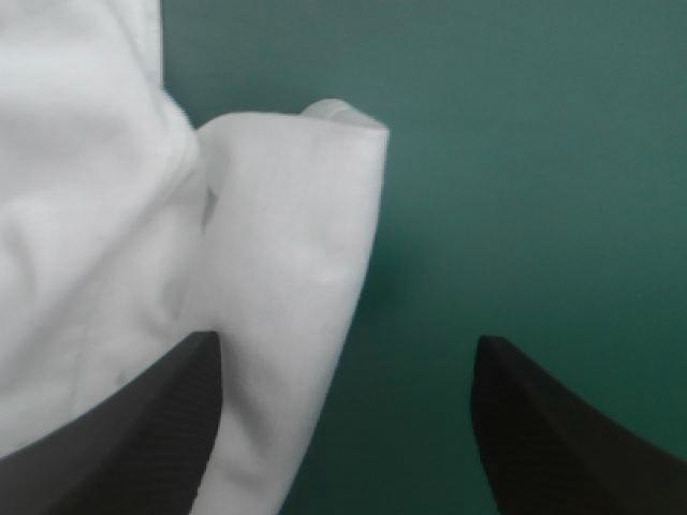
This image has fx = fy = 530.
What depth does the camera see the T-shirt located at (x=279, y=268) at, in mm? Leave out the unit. 128
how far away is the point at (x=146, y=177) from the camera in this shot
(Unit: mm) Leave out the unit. 146
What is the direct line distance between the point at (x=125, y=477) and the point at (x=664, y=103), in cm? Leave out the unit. 18
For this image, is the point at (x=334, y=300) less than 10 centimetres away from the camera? no
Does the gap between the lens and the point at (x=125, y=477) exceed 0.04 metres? yes
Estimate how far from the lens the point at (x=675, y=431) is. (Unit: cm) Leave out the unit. 19
